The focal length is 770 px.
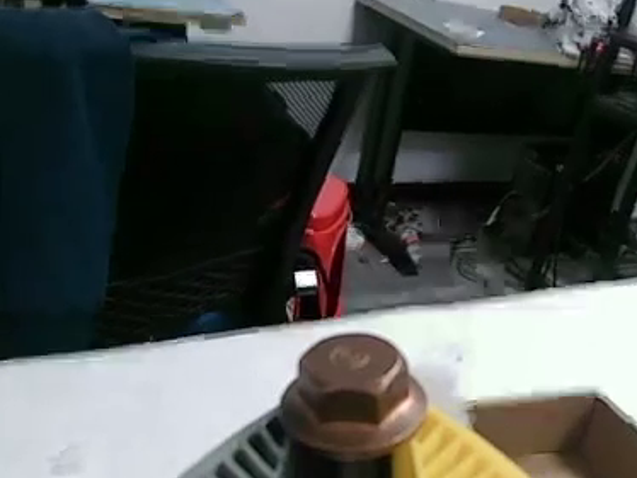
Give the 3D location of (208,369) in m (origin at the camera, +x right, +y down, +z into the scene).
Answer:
(-0.067, 0.080, 0.472)

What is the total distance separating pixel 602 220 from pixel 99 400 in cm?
210.4

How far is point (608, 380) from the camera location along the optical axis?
1.806 feet

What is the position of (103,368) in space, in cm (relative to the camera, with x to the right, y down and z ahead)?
(-12.4, 7.5, 45.5)

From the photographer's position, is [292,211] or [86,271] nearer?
[86,271]

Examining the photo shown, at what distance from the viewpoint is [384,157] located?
6.775ft

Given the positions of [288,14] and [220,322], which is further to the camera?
[288,14]

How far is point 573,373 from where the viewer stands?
0.549 metres

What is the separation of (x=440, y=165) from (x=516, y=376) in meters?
1.884

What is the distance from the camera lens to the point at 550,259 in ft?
7.096

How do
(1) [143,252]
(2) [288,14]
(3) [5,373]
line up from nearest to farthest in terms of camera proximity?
(3) [5,373] < (1) [143,252] < (2) [288,14]

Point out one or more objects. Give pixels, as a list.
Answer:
- bolt (353,392)

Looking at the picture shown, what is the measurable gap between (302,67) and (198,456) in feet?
0.978

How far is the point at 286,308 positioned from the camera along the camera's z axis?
0.768 meters

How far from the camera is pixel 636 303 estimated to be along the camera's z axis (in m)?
0.664

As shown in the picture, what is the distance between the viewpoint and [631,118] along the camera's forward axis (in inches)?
78.18

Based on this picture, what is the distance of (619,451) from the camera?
1.425 ft

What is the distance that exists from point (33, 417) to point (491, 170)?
2212mm
